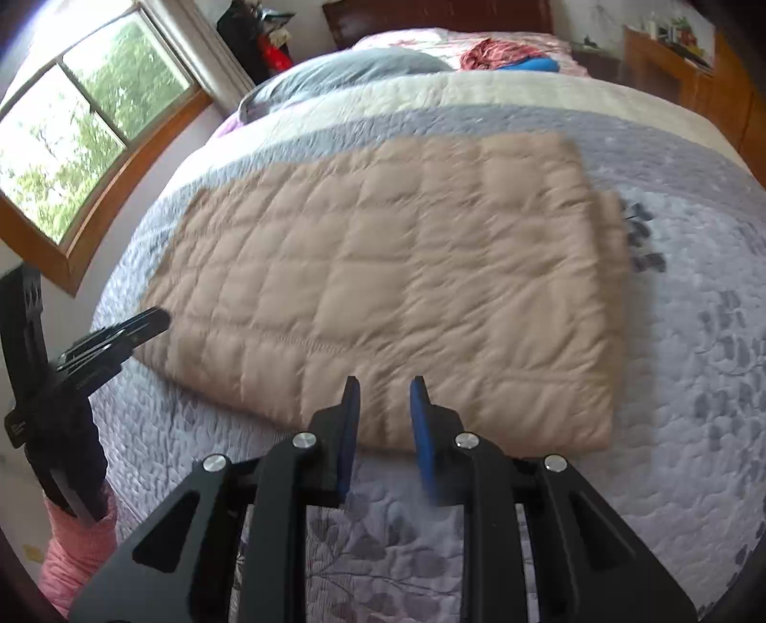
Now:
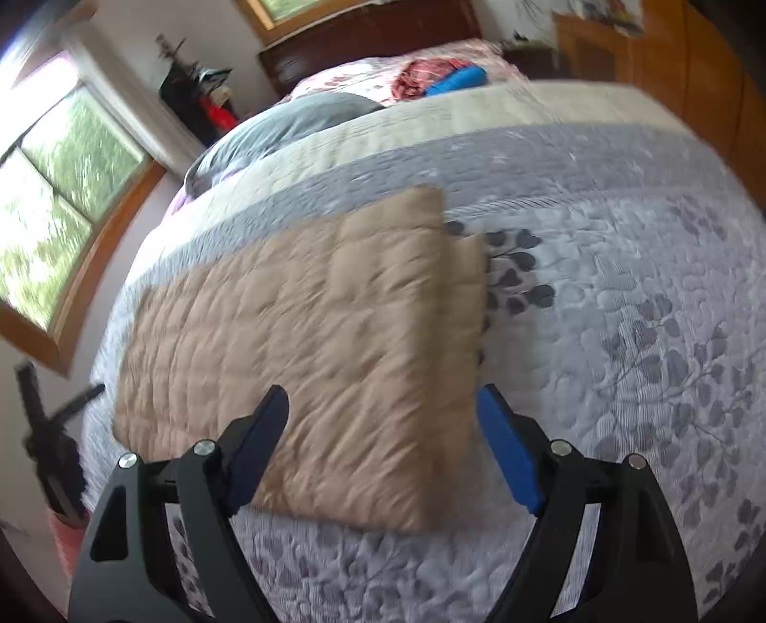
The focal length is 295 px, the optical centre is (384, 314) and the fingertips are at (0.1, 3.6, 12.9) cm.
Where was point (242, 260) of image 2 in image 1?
[350, 158]
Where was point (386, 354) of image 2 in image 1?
[566, 257]
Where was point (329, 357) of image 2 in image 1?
[505, 252]
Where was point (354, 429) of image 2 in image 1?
[549, 320]
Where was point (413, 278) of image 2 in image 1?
[580, 200]
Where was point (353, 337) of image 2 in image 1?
[530, 238]
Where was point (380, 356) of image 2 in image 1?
[560, 259]
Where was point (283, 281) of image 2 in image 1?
[422, 177]
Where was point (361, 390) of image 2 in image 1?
[547, 285]
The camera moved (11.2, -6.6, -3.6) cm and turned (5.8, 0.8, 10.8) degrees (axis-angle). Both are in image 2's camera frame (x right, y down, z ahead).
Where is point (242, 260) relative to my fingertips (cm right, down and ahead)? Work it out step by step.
In image 1: (350, 158)
Lens distortion: too large to triangulate
Depth by eye ≈ 31.4 cm
Right of the camera ≈ -16.8 cm
Down from the camera ≈ -6.3 cm
From the fingertips = (right, down, depth) - fingertips = (-16.8, -6.3, 31.4) - (0.1, 3.6, 12.9) = (-16.9, -9.9, 18.5) cm
Between the fingers? no
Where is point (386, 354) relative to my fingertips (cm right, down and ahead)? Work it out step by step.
In image 1: (566, 257)
Lens distortion: too large to triangulate
Depth by eye ≈ 19.4 cm
Right of the camera = (x - centre x) · depth / focal length = (386 - 384) · 19.4 / 295 = 0.1 cm
Down from the camera = (y - centre y) · depth / focal length = (354 - 314) · 19.4 / 295 = 2.6 cm
From the fingertips = (right, down, depth) - fingertips = (0.1, 2.6, 19.4) - (0.1, 3.6, 12.9) = (0.0, -1.0, 6.5) cm
Between the fingers? no
